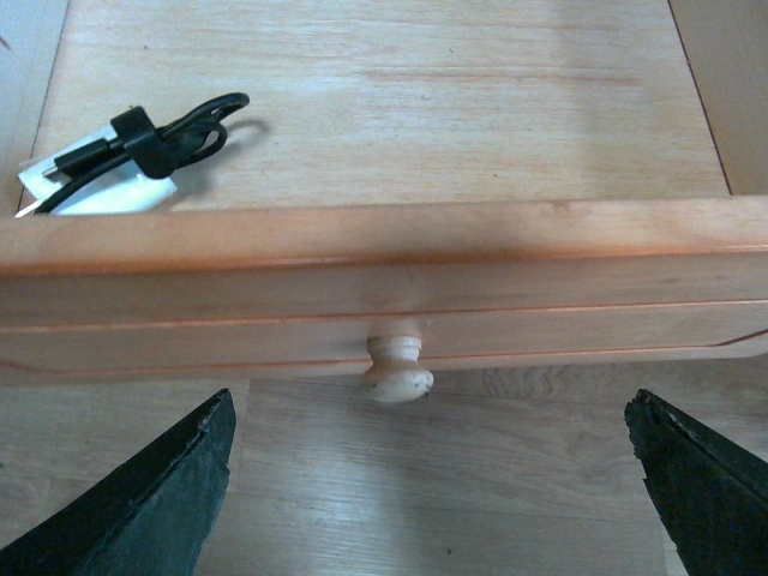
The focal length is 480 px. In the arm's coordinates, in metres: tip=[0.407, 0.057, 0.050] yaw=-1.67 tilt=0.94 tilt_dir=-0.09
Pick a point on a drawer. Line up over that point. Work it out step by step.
Drawer: at (384, 301)
Where the gripper would land: (393, 479)
Gap right in the picture ≈ -0.009 m
Gap up in the picture ≈ 0.028 m
Picture right, in the arm's axes = (cos(yaw), sin(yaw)) = (cos(-1.67), sin(-1.67)) = (-0.099, -0.995)
Picture up, in the arm's axes = (-sin(yaw), cos(yaw)) = (0.995, -0.099)
Move = gap right * picture right + gap up * picture up = -0.009 * (-0.099, -0.995) + 0.028 * (0.995, -0.099) = (0.029, 0.006) m
New position = tip + move = (0.407, 0.057) + (0.029, 0.006) = (0.436, 0.063) m
Distance to move = sqrt(0.029^2 + 0.006^2) = 0.030 m
Lined up before the move (within 0.02 m)? 0.030 >= 0.02, so no
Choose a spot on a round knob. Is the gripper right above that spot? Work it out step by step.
Round knob: at (399, 366)
Where the gripper would land: (393, 479)
Gap right in the picture ≈ -0.004 m
Gap up in the picture ≈ 0.021 m
Picture right, in the arm's axes = (cos(yaw), sin(yaw)) = (cos(-1.67), sin(-1.67)) = (-0.099, -0.995)
Picture up, in the arm's axes = (-sin(yaw), cos(yaw)) = (0.995, -0.099)
Move = gap right * picture right + gap up * picture up = -0.004 * (-0.099, -0.995) + 0.021 * (0.995, -0.099) = (0.021, 0.002) m
New position = tip + move = (0.407, 0.057) + (0.021, 0.002) = (0.428, 0.059) m
Distance to move = sqrt(0.021^2 + 0.002^2) = 0.021 m
Lined up (within 0.02 m)? 0.021 >= 0.02, so no
